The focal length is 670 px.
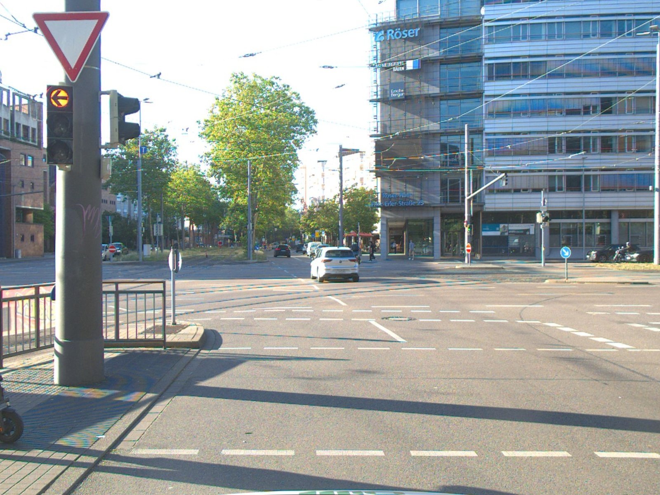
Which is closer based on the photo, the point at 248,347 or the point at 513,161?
the point at 248,347

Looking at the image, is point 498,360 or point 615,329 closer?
point 498,360

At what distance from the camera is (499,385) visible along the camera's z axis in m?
7.59

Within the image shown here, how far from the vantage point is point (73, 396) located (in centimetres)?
681

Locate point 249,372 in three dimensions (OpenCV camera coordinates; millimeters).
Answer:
(-988, 1461, 8137)

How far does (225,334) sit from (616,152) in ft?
184

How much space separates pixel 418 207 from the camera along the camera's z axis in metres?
63.8

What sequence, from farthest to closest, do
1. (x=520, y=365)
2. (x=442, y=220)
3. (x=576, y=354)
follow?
(x=442, y=220), (x=576, y=354), (x=520, y=365)

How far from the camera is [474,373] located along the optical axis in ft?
26.9

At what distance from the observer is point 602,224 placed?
61.2m

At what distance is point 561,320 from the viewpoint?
14.2m

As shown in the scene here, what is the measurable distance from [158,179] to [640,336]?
210 ft

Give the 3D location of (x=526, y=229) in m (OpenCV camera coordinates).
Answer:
(18.29, -1.60, 62.33)

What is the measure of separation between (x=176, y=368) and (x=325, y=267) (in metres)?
19.0

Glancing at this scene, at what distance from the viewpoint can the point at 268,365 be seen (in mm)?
8678

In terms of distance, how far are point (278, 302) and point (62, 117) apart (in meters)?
11.9

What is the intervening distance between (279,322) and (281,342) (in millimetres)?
2656

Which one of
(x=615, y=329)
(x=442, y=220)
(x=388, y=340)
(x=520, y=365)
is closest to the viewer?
(x=520, y=365)

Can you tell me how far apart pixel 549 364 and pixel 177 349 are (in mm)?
5257

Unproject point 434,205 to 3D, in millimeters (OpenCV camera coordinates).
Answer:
(9773, -3768, 62323)

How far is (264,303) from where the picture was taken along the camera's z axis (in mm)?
18028

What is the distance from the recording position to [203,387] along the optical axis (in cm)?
729

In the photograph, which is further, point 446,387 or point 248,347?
point 248,347
